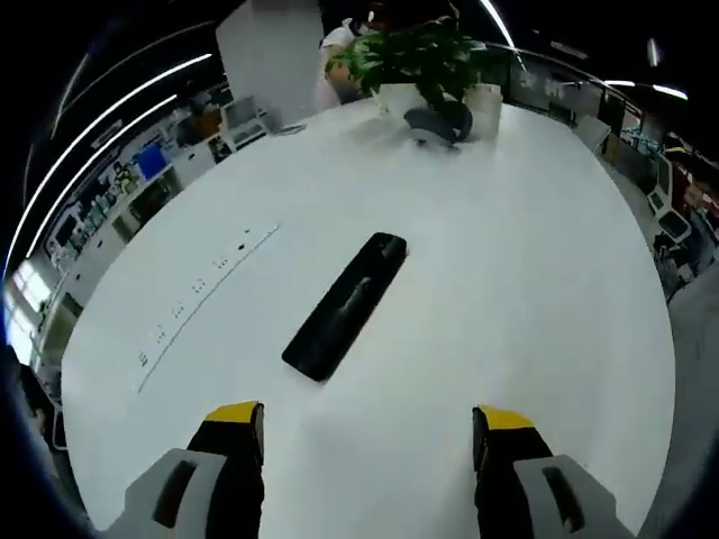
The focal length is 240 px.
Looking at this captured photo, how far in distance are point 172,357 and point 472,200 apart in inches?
17.21

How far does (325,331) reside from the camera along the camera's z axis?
186mm

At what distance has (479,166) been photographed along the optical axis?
35.8 cm

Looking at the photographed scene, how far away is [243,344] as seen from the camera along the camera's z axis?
202 millimetres

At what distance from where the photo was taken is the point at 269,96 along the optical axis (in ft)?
5.41

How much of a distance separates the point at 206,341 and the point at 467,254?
29.7 cm

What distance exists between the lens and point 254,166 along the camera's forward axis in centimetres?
50.2

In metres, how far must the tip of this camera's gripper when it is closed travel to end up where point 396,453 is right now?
0.07

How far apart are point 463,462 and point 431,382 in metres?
0.07

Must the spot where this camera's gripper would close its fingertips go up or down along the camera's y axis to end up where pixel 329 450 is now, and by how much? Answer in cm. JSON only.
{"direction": "down", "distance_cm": 6.7}

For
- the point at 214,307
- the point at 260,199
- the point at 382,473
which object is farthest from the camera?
the point at 260,199

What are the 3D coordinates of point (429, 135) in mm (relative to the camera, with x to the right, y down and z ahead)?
(109, -283, 365)

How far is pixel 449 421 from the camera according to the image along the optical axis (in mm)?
144

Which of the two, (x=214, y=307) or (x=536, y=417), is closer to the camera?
(x=536, y=417)

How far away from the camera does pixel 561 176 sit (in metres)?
0.34

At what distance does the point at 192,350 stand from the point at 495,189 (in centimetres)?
46.2

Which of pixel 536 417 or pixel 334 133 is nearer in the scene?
pixel 536 417

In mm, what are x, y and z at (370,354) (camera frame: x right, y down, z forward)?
(-1, 53, 185)

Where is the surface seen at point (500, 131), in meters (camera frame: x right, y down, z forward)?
(0.377, -0.454, 0.504)

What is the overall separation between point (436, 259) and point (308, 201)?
0.22 m

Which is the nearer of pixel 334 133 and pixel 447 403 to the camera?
pixel 447 403

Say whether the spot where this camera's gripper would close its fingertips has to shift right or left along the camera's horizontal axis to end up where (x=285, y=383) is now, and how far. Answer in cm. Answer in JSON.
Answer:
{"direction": "left", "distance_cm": 6.7}

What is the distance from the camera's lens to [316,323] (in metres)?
0.19

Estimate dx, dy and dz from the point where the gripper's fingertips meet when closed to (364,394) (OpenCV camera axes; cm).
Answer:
(-0.2, 2.9, 4.1)

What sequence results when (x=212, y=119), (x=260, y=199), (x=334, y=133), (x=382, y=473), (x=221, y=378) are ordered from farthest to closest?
(x=212, y=119) → (x=334, y=133) → (x=260, y=199) → (x=221, y=378) → (x=382, y=473)

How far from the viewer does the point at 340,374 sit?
0.581 feet

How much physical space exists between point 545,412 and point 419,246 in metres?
0.20
